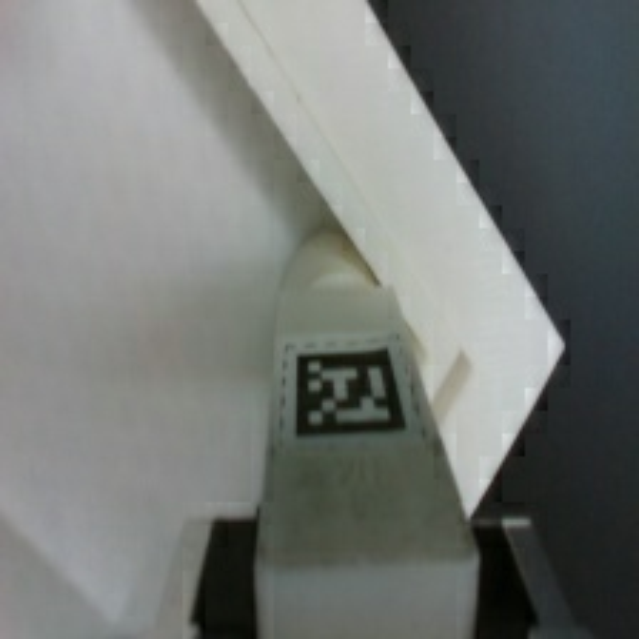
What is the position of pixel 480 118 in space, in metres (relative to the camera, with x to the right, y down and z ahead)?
(0.050, -0.035, 0.144)

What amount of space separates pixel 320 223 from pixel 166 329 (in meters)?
0.054

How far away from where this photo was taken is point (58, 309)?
0.144m

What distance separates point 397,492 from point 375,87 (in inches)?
2.54

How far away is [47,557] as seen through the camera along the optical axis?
161mm

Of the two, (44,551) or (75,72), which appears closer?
(75,72)

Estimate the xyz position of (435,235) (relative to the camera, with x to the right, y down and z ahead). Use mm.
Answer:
(30, -12, 121)

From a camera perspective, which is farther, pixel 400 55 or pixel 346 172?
pixel 400 55

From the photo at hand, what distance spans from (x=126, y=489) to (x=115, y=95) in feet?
0.247

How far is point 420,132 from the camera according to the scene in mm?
115

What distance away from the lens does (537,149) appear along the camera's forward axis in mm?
148

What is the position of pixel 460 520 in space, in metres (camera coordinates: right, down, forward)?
(0.020, 0.017, 0.065)

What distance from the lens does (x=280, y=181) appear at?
0.142m

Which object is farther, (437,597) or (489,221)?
(489,221)

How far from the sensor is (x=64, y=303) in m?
0.144

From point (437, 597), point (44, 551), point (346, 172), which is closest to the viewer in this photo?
point (437, 597)

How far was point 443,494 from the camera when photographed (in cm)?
6.7

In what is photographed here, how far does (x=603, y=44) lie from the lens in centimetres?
14.3

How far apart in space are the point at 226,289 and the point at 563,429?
0.414ft

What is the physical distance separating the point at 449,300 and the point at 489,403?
0.023m

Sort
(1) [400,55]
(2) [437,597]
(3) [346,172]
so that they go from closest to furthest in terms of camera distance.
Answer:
(2) [437,597], (3) [346,172], (1) [400,55]

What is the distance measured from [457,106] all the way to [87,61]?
4.39 inches

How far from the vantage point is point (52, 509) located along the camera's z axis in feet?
0.517
